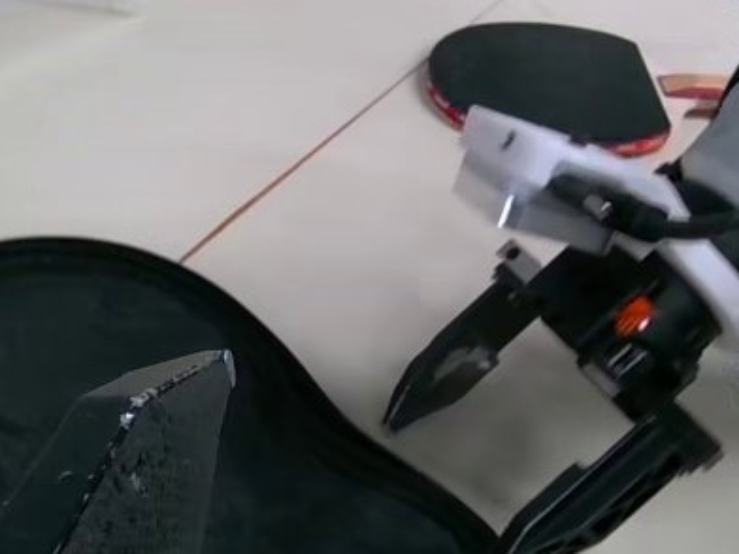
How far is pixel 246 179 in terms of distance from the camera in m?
0.389

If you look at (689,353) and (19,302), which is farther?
(19,302)

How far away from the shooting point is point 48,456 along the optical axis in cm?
6.9

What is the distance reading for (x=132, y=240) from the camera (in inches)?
13.72

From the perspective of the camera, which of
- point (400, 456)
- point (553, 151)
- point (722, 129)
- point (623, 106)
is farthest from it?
point (623, 106)

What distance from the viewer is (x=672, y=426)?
20.3 centimetres

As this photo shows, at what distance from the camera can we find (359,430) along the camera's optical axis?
0.268 m

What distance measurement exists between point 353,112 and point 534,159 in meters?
0.271

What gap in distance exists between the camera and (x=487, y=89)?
46.0 cm

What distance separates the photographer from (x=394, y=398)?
27.4 cm

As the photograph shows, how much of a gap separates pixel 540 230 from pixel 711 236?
0.047 m

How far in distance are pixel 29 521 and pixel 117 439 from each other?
0.034ft

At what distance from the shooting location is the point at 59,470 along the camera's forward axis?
0.067 meters

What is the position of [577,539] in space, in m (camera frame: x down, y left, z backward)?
(0.080, -0.063, -0.217)

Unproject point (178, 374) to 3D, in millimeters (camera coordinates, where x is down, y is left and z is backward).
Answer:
(11, 22, -87)

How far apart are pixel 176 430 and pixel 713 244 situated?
0.187 meters

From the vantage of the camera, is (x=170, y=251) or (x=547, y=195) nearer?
(x=547, y=195)

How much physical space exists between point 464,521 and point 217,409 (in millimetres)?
171

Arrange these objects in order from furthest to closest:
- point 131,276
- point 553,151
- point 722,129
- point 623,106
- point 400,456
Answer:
point 623,106 > point 131,276 > point 400,456 > point 722,129 > point 553,151

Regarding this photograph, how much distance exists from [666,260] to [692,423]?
0.047m

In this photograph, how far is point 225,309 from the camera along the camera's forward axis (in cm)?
30.9

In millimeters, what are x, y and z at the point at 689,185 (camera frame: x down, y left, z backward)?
(-28, -99, -226)

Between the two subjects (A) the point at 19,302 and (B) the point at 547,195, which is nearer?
(B) the point at 547,195
